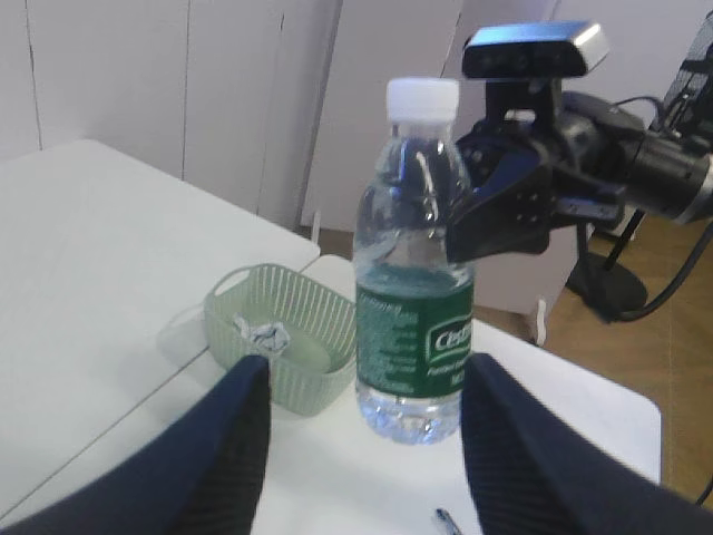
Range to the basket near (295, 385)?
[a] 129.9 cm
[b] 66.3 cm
b
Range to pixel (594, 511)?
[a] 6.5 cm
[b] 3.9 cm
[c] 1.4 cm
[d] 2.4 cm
a
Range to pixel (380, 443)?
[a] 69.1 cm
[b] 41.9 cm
a
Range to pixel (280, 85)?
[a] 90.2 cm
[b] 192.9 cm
b
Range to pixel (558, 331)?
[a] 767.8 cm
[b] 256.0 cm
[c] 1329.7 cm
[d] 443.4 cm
b
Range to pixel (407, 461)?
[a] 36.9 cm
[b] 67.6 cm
b
